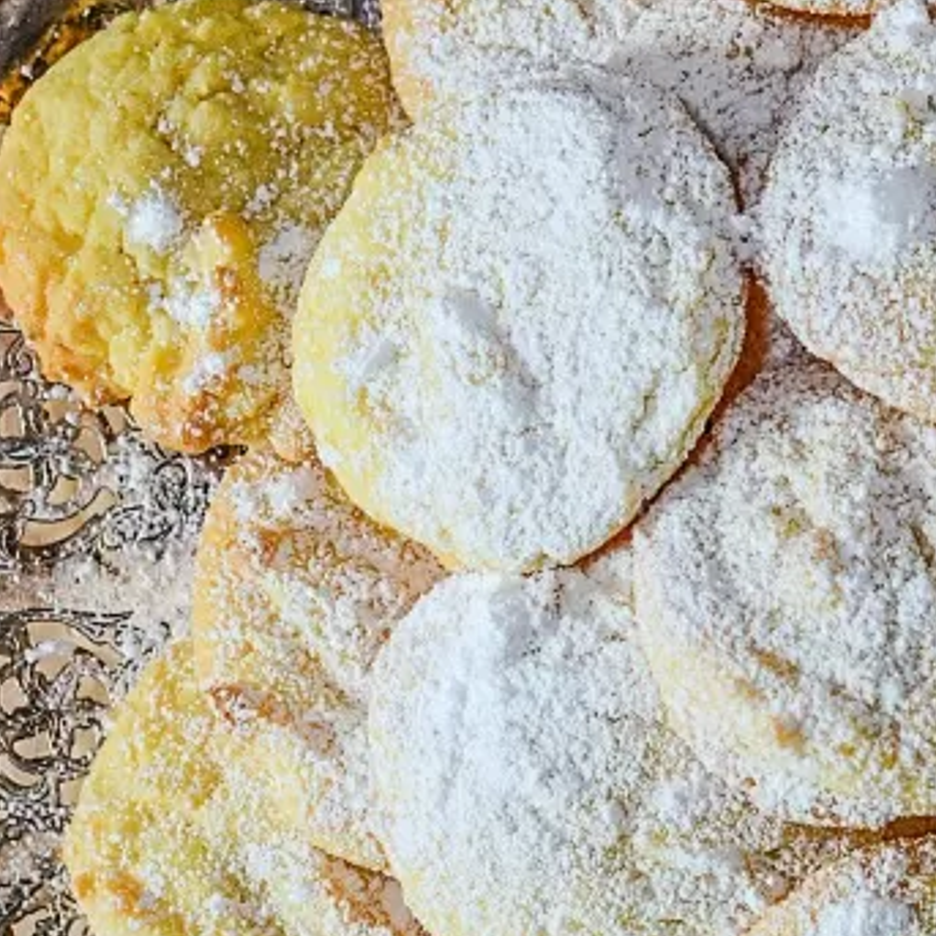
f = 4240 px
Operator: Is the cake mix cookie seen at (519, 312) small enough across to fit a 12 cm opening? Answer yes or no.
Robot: yes
